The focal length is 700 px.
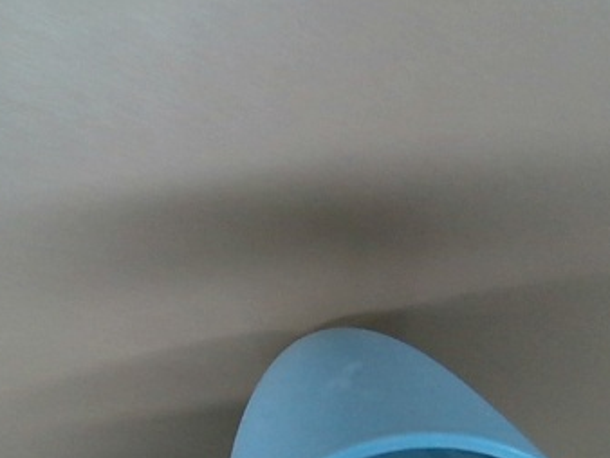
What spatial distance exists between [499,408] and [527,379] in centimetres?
1.5

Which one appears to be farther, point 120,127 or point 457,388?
point 120,127

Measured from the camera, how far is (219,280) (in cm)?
23.3

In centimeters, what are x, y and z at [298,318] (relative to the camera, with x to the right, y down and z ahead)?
(-0.2, 3.1, 23.9)

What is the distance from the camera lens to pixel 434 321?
24.5 cm

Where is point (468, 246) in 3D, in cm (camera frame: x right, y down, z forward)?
(5.5, 0.6, 24.2)

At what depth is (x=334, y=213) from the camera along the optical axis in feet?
0.768

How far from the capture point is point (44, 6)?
211 millimetres

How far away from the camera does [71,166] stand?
0.721 feet

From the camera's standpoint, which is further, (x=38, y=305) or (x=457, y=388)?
(x=38, y=305)

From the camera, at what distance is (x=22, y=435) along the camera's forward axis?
23.2cm

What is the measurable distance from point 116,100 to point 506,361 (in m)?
0.161

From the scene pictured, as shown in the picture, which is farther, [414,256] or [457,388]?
[414,256]

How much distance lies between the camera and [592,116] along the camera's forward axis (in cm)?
24.0

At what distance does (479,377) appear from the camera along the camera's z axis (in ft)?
0.824

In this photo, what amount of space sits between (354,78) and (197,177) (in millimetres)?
59

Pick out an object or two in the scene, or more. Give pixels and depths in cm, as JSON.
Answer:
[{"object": "blue cup", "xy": [408, 428], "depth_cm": 12.8}]

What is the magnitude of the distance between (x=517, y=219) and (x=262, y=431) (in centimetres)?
12.8
